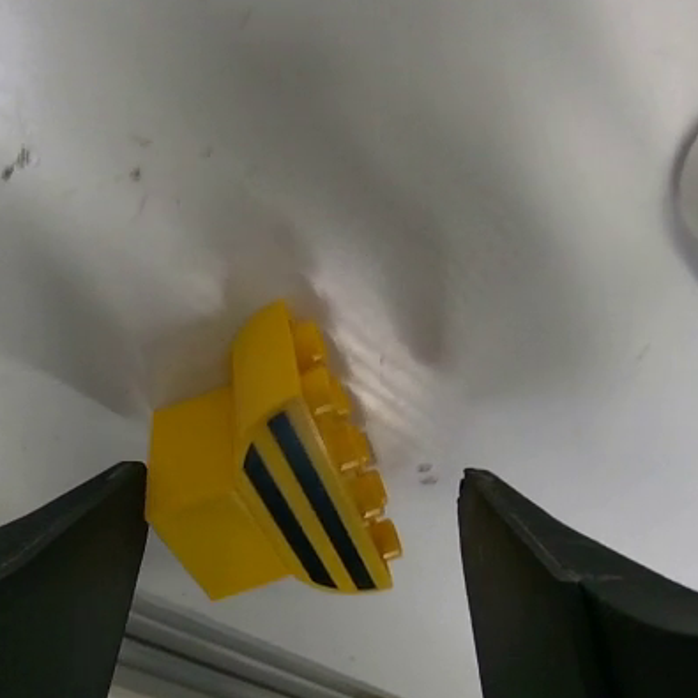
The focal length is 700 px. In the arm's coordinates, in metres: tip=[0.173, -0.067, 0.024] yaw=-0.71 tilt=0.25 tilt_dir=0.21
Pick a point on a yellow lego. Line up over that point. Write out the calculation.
Yellow lego: at (265, 493)
Where the gripper would land: (295, 481)
Error right in the image ≈ -0.007 m
Error up in the image ≈ 0.016 m
Image right, in the arm's axes = (cos(yaw), sin(yaw)) = (cos(-0.71), sin(-0.71)) = (0.758, -0.652)
Image up, in the arm's axes = (-sin(yaw), cos(yaw)) = (0.652, 0.758)
Move = error right · image right + error up · image up = -0.007 · (0.758, -0.652) + 0.016 · (0.652, 0.758) = (0.005, 0.017) m
New position = tip + move = (0.173, -0.067) + (0.005, 0.017) = (0.178, -0.050) m
Distance to move = √(0.005² + 0.017²) = 0.018 m
Lined up before the move (within 0.02 m)? 0.018 < 0.02, so yes
